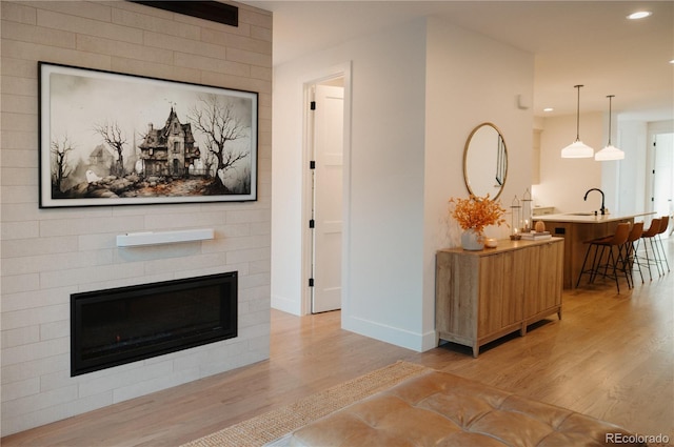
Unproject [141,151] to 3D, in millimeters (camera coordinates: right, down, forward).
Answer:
(-1210, -444, 3154)

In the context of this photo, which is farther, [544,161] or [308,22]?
[544,161]

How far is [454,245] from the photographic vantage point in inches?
174

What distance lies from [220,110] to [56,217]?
1.26 meters

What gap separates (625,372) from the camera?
3652mm

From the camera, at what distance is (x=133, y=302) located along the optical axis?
320 cm

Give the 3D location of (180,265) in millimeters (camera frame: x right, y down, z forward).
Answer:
(-1048, 282, 3412)

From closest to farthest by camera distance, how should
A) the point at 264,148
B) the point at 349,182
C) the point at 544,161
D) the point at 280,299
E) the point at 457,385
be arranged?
1. the point at 457,385
2. the point at 264,148
3. the point at 349,182
4. the point at 280,299
5. the point at 544,161

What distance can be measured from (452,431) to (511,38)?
385 centimetres

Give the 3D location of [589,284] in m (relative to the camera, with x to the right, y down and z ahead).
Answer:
(3.42, 0.83, 6.91)

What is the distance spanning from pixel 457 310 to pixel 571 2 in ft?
8.07

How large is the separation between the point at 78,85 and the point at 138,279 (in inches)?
47.0

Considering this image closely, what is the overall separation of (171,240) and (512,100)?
3534mm

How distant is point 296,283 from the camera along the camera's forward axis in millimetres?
5305

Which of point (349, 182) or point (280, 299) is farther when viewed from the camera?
point (280, 299)

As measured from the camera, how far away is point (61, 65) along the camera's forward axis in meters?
2.80

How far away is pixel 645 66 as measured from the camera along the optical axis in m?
5.82

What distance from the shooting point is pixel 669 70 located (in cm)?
602

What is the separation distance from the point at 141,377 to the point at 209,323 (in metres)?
0.57

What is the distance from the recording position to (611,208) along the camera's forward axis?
978cm

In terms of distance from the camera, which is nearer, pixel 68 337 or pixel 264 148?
pixel 68 337

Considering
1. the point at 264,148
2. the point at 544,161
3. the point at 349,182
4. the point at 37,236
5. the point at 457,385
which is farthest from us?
the point at 544,161

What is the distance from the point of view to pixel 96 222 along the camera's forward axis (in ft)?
9.84
